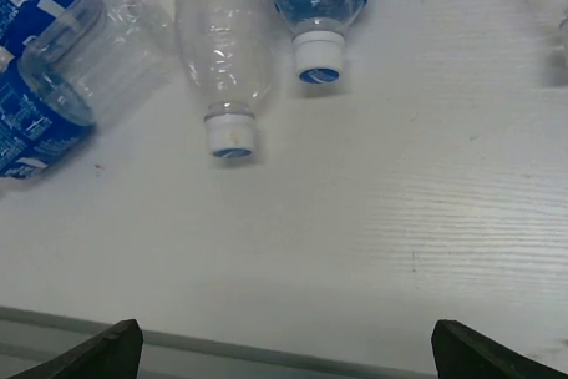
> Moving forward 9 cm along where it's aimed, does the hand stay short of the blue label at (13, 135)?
yes
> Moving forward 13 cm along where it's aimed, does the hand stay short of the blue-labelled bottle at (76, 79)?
yes
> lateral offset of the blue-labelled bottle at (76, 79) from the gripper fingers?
16.3 cm to the left
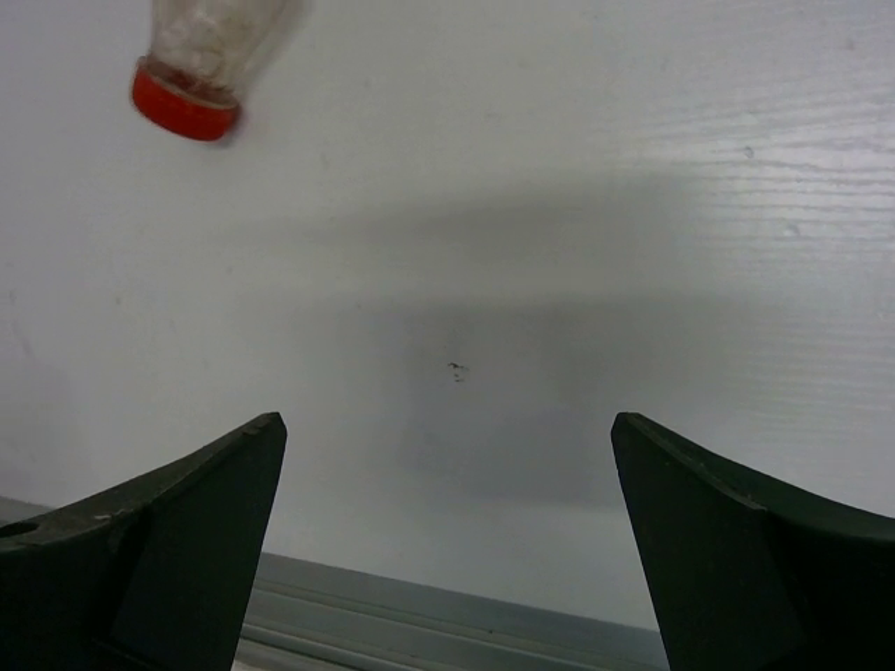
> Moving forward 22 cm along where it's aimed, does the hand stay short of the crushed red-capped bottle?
no
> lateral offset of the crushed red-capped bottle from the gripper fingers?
10.6 cm to the left
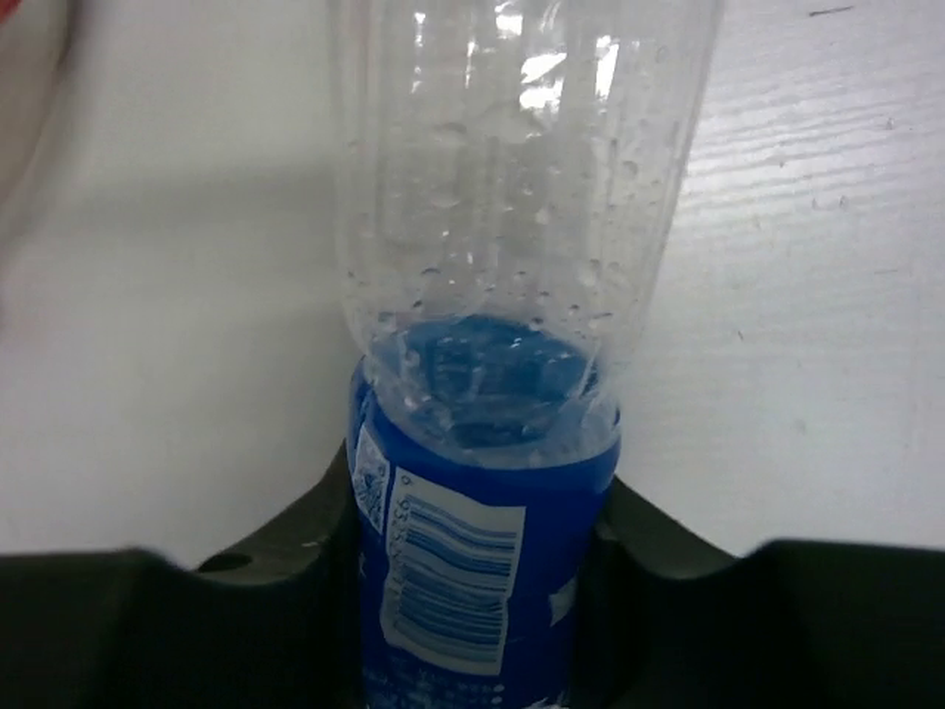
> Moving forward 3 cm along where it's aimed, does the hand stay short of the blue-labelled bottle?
yes
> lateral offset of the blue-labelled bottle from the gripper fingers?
1.1 cm to the right
